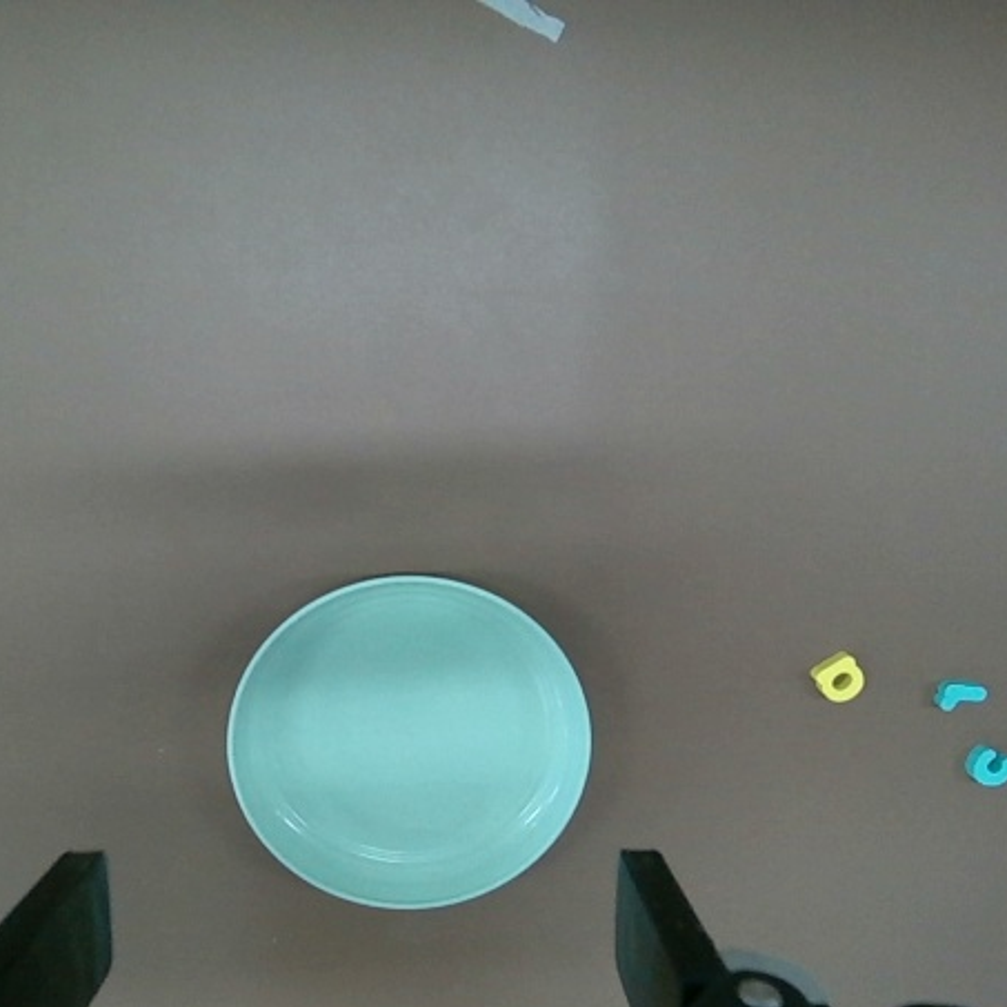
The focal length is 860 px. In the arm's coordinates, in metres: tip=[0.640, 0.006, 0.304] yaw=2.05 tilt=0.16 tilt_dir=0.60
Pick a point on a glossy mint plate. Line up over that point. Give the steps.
Glossy mint plate: at (410, 734)
Going straight down, the gripper lands at: (389, 514)
Gap right in the image ≈ 0.009 m
Gap up in the image ≈ -0.126 m
Image right, in the arm's axes = (cos(yaw), sin(yaw)) = (cos(2.05), sin(2.05)) = (-0.461, 0.887)
Image up, in the arm's axes = (-sin(yaw), cos(yaw)) = (-0.887, -0.461)
Move = gap right · image right + gap up · image up = 0.009 · (-0.461, 0.887) + (-0.126) · (-0.887, -0.461) = (0.108, 0.066) m
Target = tip + move = (0.640, 0.006) + (0.108, 0.066) = (0.748, 0.072) m
Length of the move = √(0.108² + 0.066²) = 0.127 m
Lined up before moving (within 0.02 m)? 0.127 ≥ 0.02, so no
